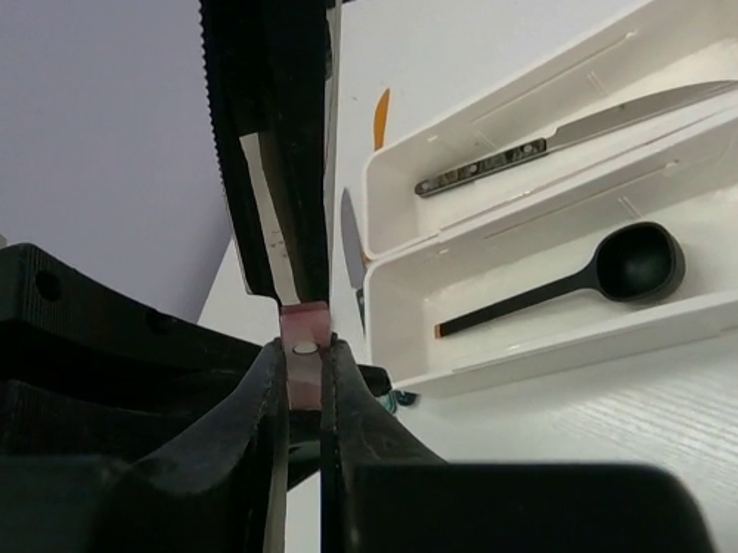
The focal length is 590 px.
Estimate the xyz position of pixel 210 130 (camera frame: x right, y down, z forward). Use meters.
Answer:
(-0.188, -0.173, 0.680)

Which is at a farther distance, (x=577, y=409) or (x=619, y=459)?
(x=577, y=409)

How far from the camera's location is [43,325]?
128mm

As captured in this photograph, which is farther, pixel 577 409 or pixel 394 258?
pixel 394 258

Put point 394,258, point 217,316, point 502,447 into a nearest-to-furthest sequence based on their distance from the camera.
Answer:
point 502,447 → point 394,258 → point 217,316

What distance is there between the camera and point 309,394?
15.6 centimetres

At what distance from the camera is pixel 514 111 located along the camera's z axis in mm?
426

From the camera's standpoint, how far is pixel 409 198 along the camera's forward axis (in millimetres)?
501

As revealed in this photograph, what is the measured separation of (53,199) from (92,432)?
0.538 meters

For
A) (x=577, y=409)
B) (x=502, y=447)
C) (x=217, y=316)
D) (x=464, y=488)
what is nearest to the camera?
(x=464, y=488)

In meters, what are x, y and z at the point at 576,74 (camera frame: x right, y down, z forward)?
(0.138, -0.135, 0.398)

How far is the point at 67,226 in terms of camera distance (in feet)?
1.955

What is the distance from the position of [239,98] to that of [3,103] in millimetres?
562

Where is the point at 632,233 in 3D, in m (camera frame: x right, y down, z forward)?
(0.150, -0.024, 0.341)

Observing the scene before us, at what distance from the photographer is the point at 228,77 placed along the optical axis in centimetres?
10.0

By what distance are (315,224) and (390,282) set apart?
32.8 cm

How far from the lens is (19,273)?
0.128 meters

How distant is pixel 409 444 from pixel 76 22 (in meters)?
0.632

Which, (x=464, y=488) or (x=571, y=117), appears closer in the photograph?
(x=464, y=488)

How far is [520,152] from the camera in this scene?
1.438 ft

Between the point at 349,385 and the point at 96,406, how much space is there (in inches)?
2.58

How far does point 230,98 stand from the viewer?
0.333ft

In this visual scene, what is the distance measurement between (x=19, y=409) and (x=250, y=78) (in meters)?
0.082
